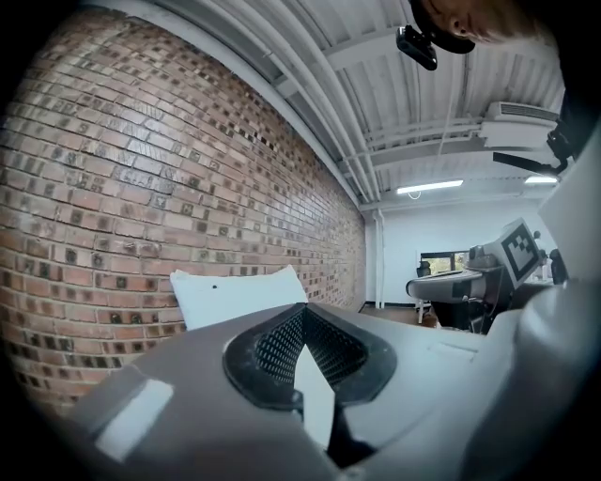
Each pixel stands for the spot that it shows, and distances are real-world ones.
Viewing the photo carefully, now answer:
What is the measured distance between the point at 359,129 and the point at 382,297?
11.186 ft

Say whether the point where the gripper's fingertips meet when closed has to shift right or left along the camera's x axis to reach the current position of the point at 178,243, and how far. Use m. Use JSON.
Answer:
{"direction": "left", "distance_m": 0.476}

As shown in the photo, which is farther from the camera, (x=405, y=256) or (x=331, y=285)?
(x=405, y=256)

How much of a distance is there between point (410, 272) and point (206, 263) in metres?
3.942

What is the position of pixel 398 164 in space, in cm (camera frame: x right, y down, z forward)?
(154.7, -115.4, 186.1)

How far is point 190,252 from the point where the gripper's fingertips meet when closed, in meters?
0.581

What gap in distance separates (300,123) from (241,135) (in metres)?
0.882

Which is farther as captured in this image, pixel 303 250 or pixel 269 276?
pixel 303 250

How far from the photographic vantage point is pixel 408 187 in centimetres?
201.1

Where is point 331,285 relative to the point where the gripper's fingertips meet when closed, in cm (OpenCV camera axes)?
(34.7, 50.3, 147.5)

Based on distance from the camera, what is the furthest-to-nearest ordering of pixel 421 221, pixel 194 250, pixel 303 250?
pixel 421 221
pixel 303 250
pixel 194 250

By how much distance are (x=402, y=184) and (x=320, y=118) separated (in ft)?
9.426

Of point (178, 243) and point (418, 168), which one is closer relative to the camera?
point (178, 243)

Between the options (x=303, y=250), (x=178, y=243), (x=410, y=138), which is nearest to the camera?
(x=178, y=243)

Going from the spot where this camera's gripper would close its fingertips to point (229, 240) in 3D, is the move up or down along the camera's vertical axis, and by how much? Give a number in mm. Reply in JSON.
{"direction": "up", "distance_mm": 40}

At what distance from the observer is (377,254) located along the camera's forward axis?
10.668 ft

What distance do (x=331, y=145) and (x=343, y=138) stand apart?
69.5cm

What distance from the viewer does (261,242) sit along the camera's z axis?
795 mm

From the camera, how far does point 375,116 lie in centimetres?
140.1

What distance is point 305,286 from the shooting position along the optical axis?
1.141 m

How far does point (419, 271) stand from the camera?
102.88 inches

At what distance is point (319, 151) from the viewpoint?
1.556m

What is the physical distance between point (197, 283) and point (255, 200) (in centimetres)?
52.8

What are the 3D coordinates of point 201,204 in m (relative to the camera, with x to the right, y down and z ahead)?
(-0.425, -0.140, 0.525)

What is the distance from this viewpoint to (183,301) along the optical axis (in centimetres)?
36.2

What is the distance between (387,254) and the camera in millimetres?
3269

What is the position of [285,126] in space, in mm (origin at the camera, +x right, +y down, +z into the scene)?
(-134, -969, 1052)
